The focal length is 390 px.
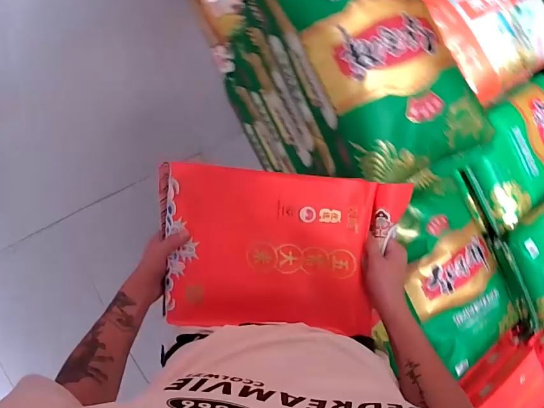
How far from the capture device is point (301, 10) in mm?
760

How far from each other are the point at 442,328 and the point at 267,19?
0.98 meters

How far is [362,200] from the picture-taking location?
55.3cm

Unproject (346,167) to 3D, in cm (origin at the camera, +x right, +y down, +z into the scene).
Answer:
(15.8, -7.8, 82.5)

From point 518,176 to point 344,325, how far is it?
859mm

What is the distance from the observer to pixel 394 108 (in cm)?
75.4

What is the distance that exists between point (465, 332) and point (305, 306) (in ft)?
2.42

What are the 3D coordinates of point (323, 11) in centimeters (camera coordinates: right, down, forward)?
(10.0, -40.2, 74.8)

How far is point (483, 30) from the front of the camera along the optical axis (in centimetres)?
90.2

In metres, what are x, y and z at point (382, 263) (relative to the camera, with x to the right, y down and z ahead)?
(0.156, 0.088, 0.547)

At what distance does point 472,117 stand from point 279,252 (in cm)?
54.4

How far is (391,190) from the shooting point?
0.57 m

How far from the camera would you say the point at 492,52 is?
906mm

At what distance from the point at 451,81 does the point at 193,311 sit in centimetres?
68.6

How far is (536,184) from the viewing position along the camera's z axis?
1054 mm

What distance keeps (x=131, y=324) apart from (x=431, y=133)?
26.39 inches

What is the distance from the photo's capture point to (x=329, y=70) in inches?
29.93

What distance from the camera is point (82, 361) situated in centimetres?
42.8
